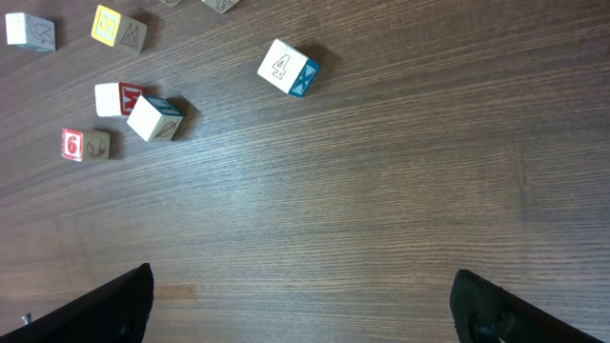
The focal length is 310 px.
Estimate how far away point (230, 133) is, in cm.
28.1
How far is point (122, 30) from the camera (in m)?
0.28
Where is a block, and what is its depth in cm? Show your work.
Location: (289, 70)
Edge pixels: (266, 55), (310, 83)
Apparent size = sqrt((310 - 266)^2 + (83 - 55)^2) = 52 px
Real size: about 4.0 cm
Depth = focal length * real size / apparent size = 310 * 4.0 / 52 = 23.8 cm
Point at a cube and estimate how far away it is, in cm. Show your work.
Location: (155, 119)
Edge pixels: (144, 138), (165, 99)
Apparent size = sqrt((165 - 144)^2 + (138 - 99)^2) = 44 px
Real size: about 4.2 cm
Depth = focal length * real size / apparent size = 310 * 4.2 / 44 = 29.6 cm
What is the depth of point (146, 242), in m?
0.33
